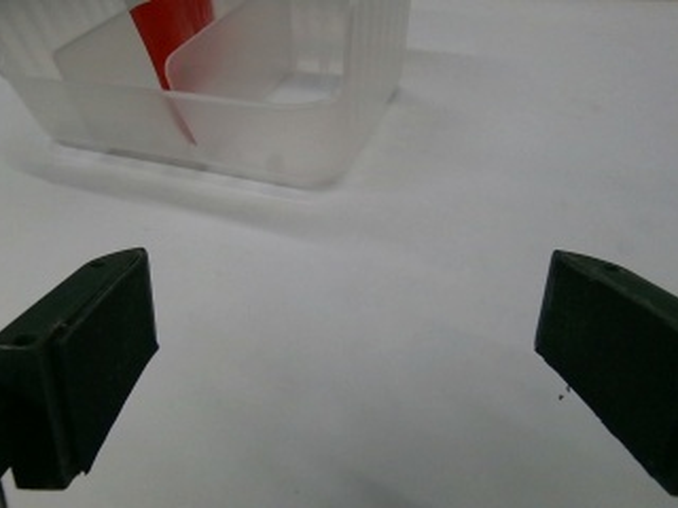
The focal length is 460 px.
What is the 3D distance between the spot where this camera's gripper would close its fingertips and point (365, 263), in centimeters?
8.5

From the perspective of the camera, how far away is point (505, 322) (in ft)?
0.566

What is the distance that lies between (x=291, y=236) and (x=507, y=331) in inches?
3.91

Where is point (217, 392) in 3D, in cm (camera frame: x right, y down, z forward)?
(-4.3, 4.9, 16.1)

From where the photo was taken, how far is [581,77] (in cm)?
29.0

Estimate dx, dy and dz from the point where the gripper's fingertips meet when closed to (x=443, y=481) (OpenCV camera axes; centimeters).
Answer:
(3.0, 6.0, 2.4)

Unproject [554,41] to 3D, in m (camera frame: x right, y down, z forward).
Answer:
(0.147, -0.147, 0.327)

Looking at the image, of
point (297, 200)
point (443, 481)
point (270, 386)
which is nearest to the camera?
point (443, 481)

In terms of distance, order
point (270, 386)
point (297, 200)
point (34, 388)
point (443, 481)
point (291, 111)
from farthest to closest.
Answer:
1. point (297, 200)
2. point (291, 111)
3. point (270, 386)
4. point (443, 481)
5. point (34, 388)

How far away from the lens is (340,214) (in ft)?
0.719

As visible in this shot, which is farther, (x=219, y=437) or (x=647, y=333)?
(x=219, y=437)

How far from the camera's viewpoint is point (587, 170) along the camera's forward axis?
0.746 feet

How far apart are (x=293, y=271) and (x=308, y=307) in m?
0.021

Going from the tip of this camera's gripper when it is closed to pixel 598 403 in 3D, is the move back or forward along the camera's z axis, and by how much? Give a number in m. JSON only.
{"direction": "back", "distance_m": 0.027}

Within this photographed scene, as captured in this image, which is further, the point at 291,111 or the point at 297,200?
the point at 297,200

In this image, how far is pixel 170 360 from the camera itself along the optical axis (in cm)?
17.1

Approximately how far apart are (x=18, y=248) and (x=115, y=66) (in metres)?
0.125

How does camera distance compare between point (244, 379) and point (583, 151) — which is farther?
point (583, 151)

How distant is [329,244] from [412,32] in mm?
232

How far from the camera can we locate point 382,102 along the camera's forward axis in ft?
0.893

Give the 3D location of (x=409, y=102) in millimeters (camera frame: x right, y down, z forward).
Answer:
(43, -93, 285)

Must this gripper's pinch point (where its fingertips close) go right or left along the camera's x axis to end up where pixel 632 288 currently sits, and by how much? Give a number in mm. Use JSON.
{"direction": "right", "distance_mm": 49}

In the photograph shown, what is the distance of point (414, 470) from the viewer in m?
0.139

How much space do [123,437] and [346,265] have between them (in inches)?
4.17

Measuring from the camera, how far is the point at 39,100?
258 millimetres

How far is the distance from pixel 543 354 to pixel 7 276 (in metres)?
0.229

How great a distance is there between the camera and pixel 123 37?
0.272 meters
